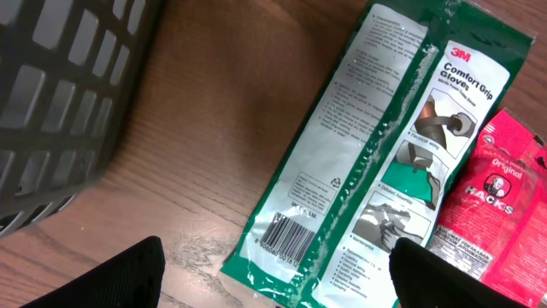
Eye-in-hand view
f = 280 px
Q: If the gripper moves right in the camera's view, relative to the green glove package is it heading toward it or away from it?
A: toward it
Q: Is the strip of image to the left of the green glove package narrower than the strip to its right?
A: no
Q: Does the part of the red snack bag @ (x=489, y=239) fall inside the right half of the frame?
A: yes
